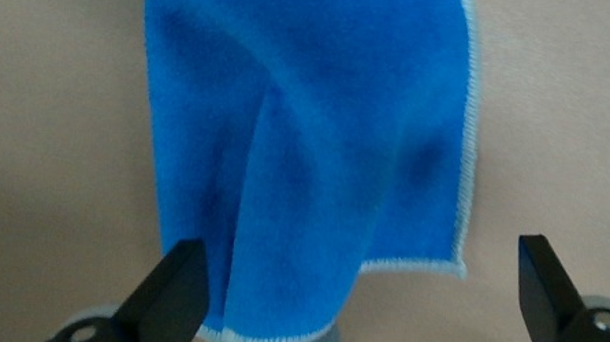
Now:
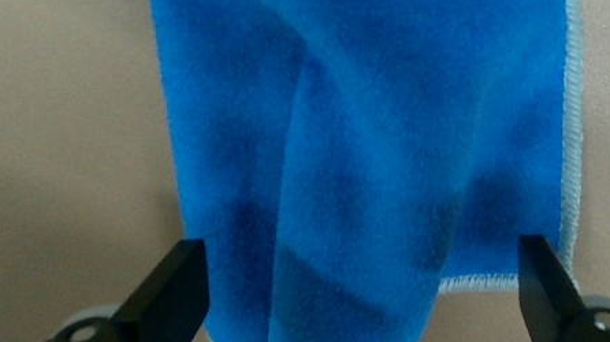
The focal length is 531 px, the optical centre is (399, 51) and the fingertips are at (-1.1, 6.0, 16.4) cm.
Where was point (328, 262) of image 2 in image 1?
[279, 243]
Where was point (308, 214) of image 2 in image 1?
[265, 206]
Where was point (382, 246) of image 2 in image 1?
[321, 232]
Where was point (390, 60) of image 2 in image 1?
[336, 95]
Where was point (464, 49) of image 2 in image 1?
[390, 89]
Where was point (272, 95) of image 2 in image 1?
[239, 112]
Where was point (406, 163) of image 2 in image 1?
[343, 171]
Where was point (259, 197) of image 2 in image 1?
[222, 192]
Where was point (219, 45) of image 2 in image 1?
[200, 71]
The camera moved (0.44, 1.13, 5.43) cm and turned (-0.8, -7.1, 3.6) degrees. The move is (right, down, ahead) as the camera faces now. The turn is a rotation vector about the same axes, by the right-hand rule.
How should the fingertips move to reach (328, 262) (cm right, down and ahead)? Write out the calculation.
In image 1: (279, 243)
Lens distortion: small
With the camera's turn undone = (279, 243) rotated by (0.8, 7.1, -3.6) degrees = (359, 236)
Shift in x = 359 - 328 = 31 px
Pixels from centre = 359 - 399 = -40 px
Depth = (focal length * move right - pixels from centre * move ahead) / shift = (531 * 0.44 - (-40) * 5.43) / 31 = (233.64 - (-217.2)) / 31 = 450.84 / 31 = 14.5 cm
Right of the camera = (x - centre x) * depth / focal length = (328 - 399) * 14.5 / 531 = -1.9 cm
Down from the camera = (y - centre y) * depth / focal length = (262 - 51) * 14.5 / 531 = 5.8 cm
From the fingertips = (right, down, depth) - fingertips = (-1.9, 5.8, 14.5) - (-1.1, 6.0, 16.4) = (-0.8, -0.2, -1.9) cm
Between the fingers? yes
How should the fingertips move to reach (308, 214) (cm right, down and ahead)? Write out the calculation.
In image 1: (265, 206)
Lens distortion: small
With the camera's turn undone = (265, 206) rotated by (0.8, 7.1, -3.6) degrees = (343, 201)
Shift in x = 343 - 308 = 35 px
Pixels from centre = 343 - 399 = -56 px
Depth = (focal length * move right - pixels from centre * move ahead) / shift = (531 * 0.44 - (-56) * 5.43) / 35 = (233.64 - (-304.08)) / 35 = 537.72 / 35 = 15.4 cm
Right of the camera = (x - centre x) * depth / focal length = (308 - 399) * 15.4 / 531 = -2.6 cm
Down from the camera = (y - centre y) * depth / focal length = (214 - 51) * 15.4 / 531 = 4.7 cm
From the fingertips = (right, down, depth) - fingertips = (-2.6, 4.7, 15.4) - (-1.1, 6.0, 16.4) = (-1.5, -1.3, -1.0) cm
Between the fingers? maybe
